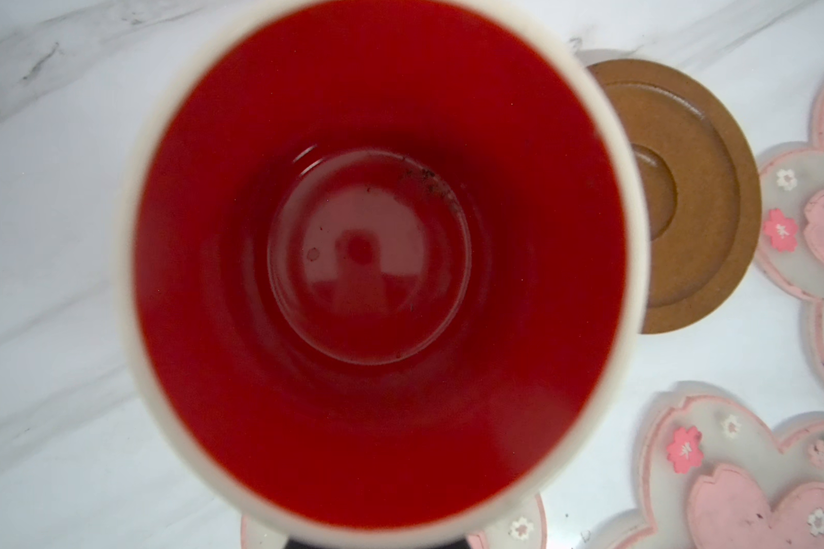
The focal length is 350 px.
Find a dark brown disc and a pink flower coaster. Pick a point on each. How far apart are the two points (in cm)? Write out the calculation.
Dark brown disc: at (688, 199), depth ≈ 14.9 cm
Pink flower coaster: at (522, 529), depth ≈ 14.2 cm
Gap in the image plane ≈ 14.8 cm
Depth gap = 14.9 - 14.2 = 0.7 cm
Distance = √(gap in the image plane² + depth gap²) = √(14.8² + 0.7²) = 14.8 cm
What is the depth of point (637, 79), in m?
0.148
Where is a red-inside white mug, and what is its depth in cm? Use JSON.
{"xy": [368, 257], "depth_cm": 14.0}
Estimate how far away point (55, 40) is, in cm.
14.9
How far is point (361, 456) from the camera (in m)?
0.075
